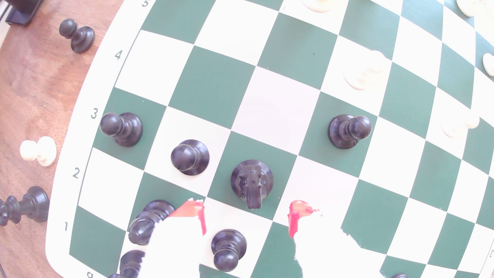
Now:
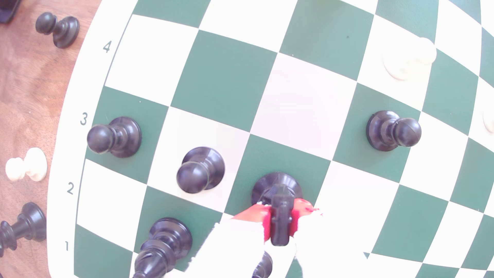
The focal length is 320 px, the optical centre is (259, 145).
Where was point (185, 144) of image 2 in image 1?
[178, 136]
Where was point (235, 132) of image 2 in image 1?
[218, 129]
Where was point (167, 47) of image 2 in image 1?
[168, 58]
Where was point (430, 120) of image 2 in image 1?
[387, 124]
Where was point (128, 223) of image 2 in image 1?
[125, 204]
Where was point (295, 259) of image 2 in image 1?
[267, 240]
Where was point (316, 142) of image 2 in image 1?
[285, 140]
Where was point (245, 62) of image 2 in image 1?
[230, 73]
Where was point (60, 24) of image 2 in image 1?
[79, 31]
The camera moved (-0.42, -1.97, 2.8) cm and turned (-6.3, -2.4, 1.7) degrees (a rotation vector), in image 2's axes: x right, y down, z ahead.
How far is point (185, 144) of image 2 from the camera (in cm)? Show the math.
In image 1: (178, 136)
Lens distortion: small
Corrected for the turn = (178, 136) rotated by (6.3, 2.4, -1.7) degrees = (191, 103)
Parallax in y = 103 − 144 = -41 px
Pixels from centre = 103 − 145 = -42 px
Depth = (focal length × move down − pixels from centre × move ahead) ÷ parallax = (320 × (-1.97) − (-42) × 2.8) ÷ (-41) = (-630.4 − (-117.6)) ÷ (-41) = -512.8 ÷ (-41) = 12.5 cm
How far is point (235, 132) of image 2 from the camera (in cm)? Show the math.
In image 1: (218, 129)
Lens distortion: small
Corrected for the turn = (218, 129) rotated by (6.3, 2.4, -1.7) degrees = (230, 95)
Parallax in y = 95 − 132 = -37 px
Pixels from centre = 95 − 145 = -50 px
Depth = (focal length × move down − pixels from centre × move ahead) ÷ parallax = (320 × (-1.97) − (-50) × 2.8) ÷ (-37) = (-630.4 − (-140)) ÷ (-37) = -490.4 ÷ (-37) = 13.3 cm
